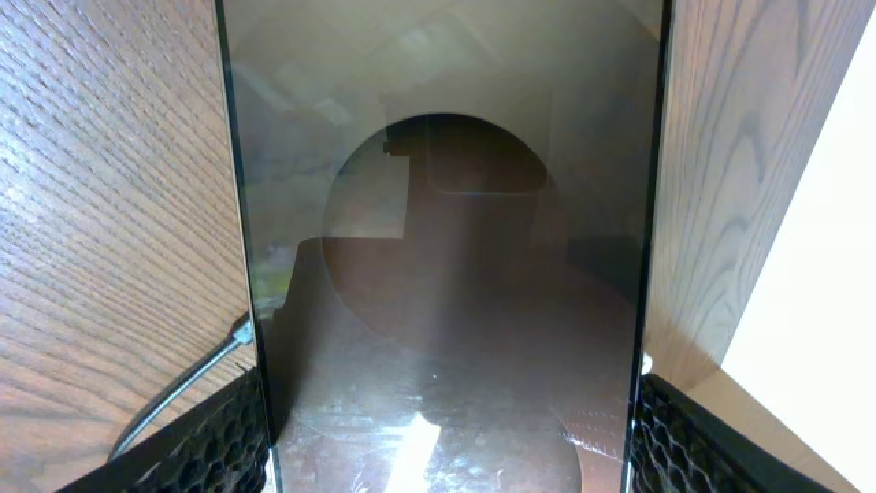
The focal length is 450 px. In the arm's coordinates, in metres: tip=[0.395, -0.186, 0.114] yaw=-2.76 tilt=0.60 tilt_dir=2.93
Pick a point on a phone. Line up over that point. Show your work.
Phone: pixel (445, 122)
Spot straight below the gripper: (437, 404)
Gap right in the image ≈ 0.017 m
Gap up in the image ≈ 0.049 m
Image right, in the arm's axes = (cos(yaw), sin(yaw)) = (cos(-2.76), sin(-2.76)) = (-0.928, -0.372)
Image up, in the arm's axes = (-sin(yaw), cos(yaw)) = (0.372, -0.928)
Move = gap right × image right + gap up × image up = 0.017 × (-0.928, -0.372) + 0.049 × (0.372, -0.928) = (0.002, -0.052) m
Goal = tip + move = (0.395, -0.186) + (0.002, -0.052) = (0.397, -0.238) m
Distance to move = √(0.002² + (-0.052)²) = 0.052 m
Lined up to begin with (within 0.02 m)? 0.052 ≥ 0.02, so no
